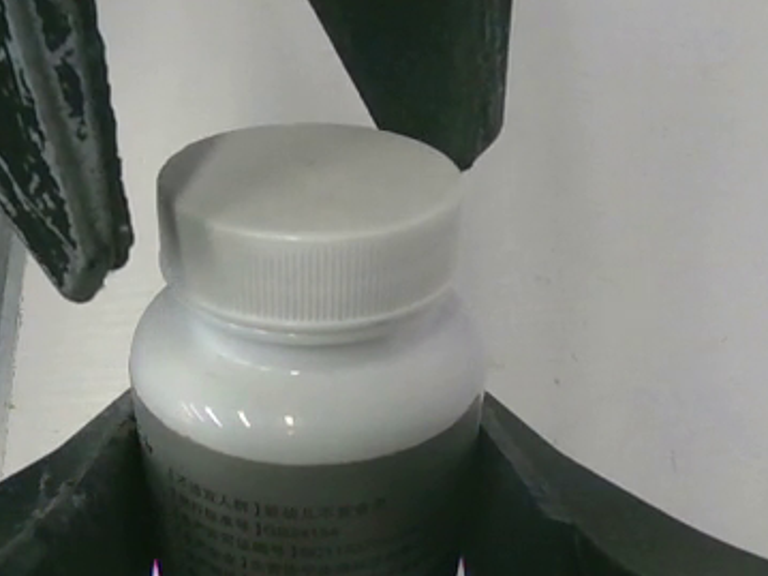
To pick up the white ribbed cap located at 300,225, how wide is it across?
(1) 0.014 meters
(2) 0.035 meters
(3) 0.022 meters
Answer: (2)
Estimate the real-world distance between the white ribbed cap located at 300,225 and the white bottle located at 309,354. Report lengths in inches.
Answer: 0.6 inches.
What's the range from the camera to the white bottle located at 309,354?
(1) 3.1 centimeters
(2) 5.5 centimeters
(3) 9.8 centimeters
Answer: (3)
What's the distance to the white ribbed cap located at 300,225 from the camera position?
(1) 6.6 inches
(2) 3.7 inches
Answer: (2)
